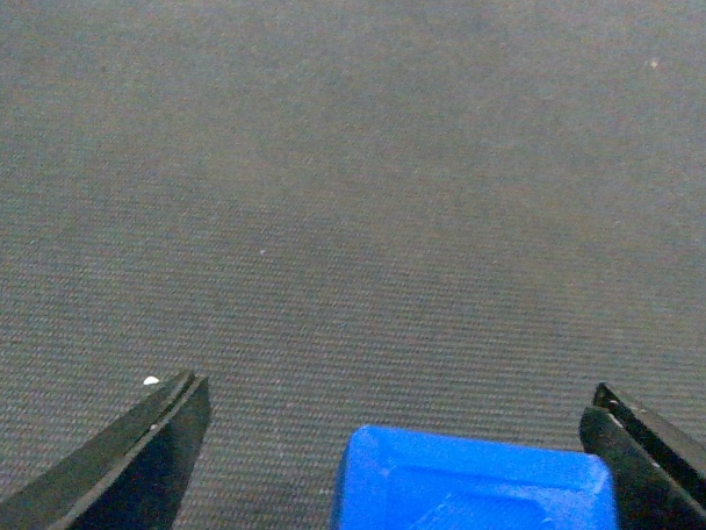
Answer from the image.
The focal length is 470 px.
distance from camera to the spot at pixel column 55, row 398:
0.141 m
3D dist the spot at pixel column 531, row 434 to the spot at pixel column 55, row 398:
0.145 m
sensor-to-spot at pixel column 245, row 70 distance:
0.228 m
